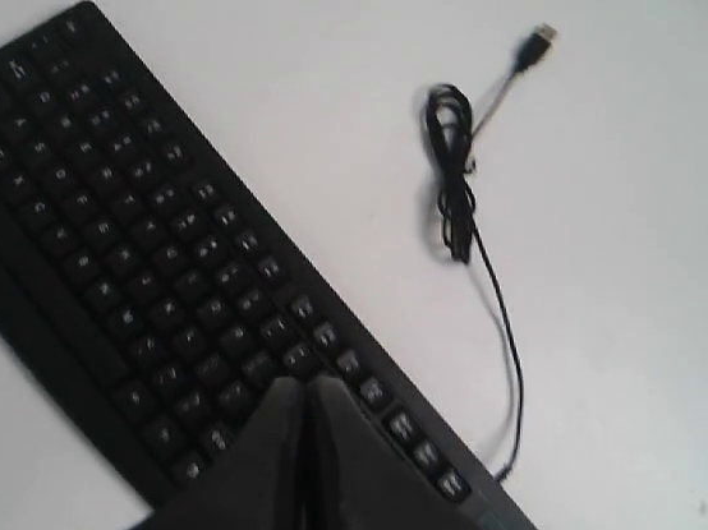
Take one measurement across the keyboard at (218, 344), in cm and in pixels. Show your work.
Physical span ≈ 14.5 cm
Endpoints: (96, 447), (312, 266)
Apparent span = √((312 - 96)² + (447 - 266)²) = 282 px
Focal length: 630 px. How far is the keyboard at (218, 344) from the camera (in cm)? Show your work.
Depth = focal length × physical span / apparent span = 630 × 14.5 / 282 = 32.4 cm
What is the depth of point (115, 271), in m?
0.332
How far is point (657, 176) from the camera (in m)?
0.413
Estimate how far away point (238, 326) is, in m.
0.333
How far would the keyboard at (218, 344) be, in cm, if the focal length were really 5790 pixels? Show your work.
Depth = focal length × physical span / apparent span = 5790 × 14.5 / 282 = 297.7 cm
